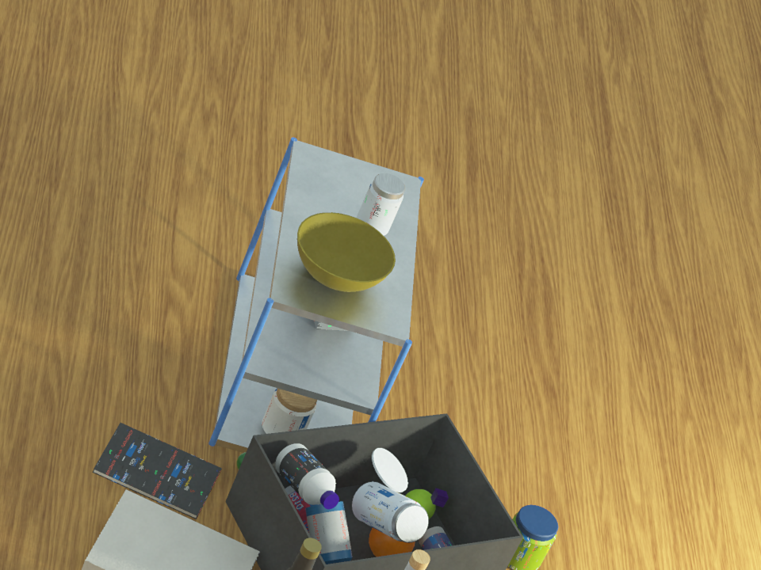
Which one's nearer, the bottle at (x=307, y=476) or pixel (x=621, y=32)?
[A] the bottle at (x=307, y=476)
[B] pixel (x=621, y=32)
A
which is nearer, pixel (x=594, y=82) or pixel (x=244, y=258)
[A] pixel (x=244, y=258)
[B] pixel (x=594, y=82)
A
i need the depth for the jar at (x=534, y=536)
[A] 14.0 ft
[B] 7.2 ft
A
